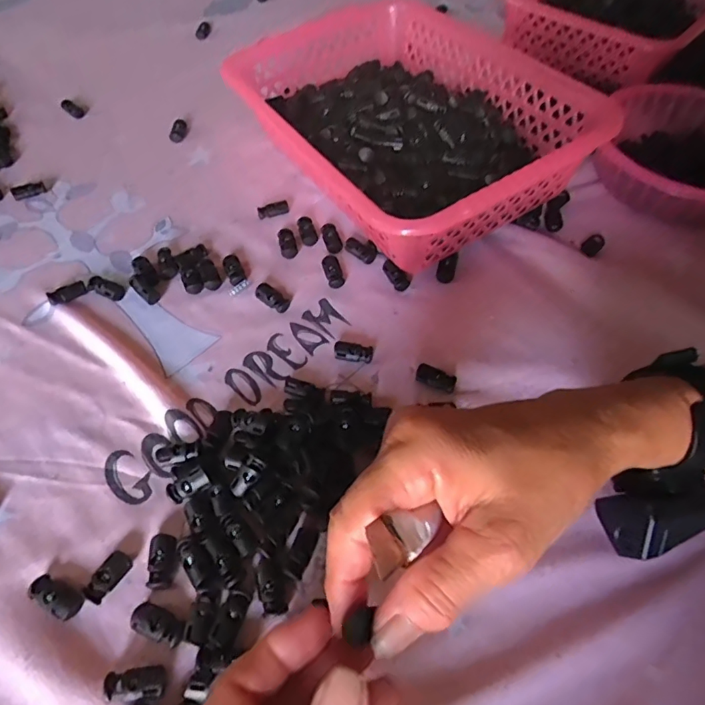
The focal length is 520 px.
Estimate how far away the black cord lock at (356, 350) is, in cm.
37.1
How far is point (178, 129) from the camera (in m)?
0.53
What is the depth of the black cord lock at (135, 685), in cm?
24.9
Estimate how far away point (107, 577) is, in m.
0.28
